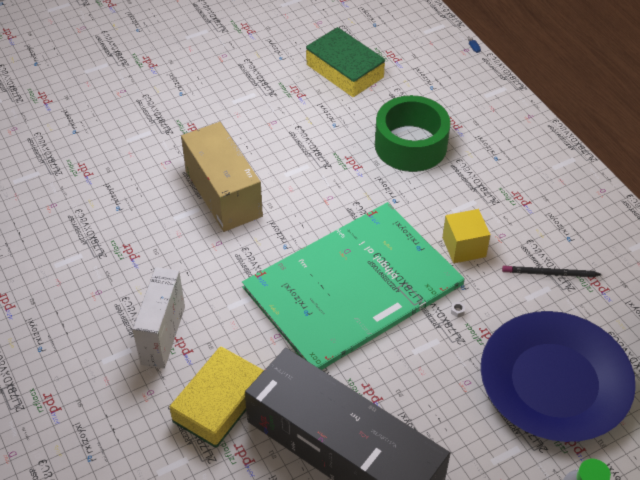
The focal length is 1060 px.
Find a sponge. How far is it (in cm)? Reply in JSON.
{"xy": [215, 397], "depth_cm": 117.4}
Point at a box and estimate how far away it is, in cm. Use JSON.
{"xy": [159, 318], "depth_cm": 119.4}
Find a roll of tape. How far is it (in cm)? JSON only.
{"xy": [412, 117], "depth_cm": 148.3}
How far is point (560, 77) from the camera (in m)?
2.507
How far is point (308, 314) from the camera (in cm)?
127.4
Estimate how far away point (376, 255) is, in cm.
133.2
